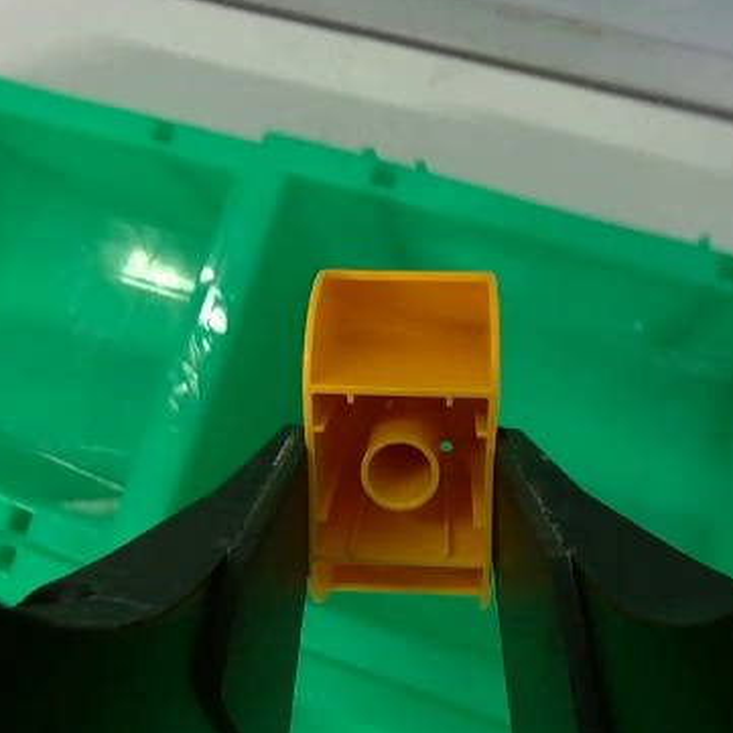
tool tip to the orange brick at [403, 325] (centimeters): 2.2
